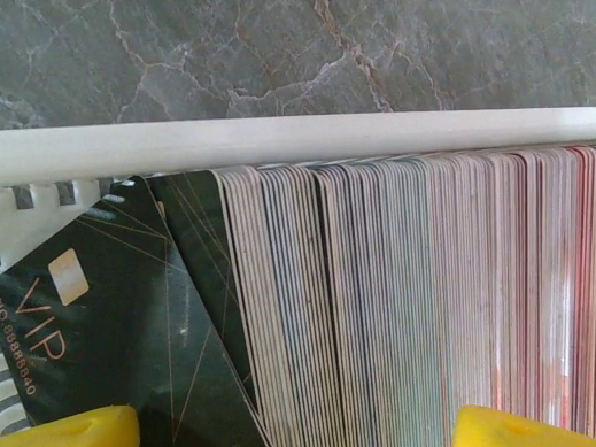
1. Looking from the camera, on which side of the dark green card at (84, 330) would you find the credit cards at (407, 330), left or right?
Right
2. Which way must the camera pan, left or right, for the credit cards at (407, 330) to arrive at the middle of the frame?
Right
3. Is the dark green card at (84, 330)'s pixel x-coordinate less than half the image width?
Yes
